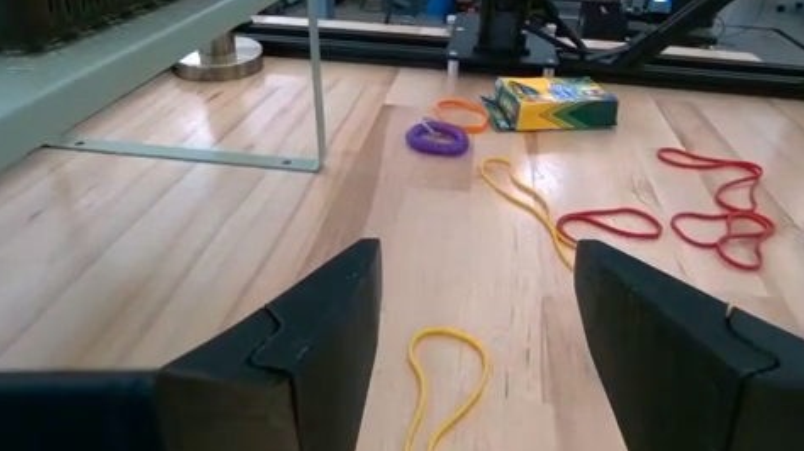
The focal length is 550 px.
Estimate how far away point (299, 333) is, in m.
0.068
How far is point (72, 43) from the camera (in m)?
0.174
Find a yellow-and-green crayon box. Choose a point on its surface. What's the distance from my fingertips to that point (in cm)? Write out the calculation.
Where the fingertips would meet: at (482, 269), depth ≈ 11.0 cm
Yellow-and-green crayon box: at (541, 102), depth ≈ 49.1 cm
Ahead = object depth - fingertip depth = 49.1 - 11.0 = 38.1 cm
Right of the fingertips ≈ 8.8 cm
Down from the fingertips ≈ -8.2 cm
Total distance = √(ahead² + right² + down²) = √(38.1² + 8.8² + (-8.2)²) = 40.0 cm
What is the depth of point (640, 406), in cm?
8.0
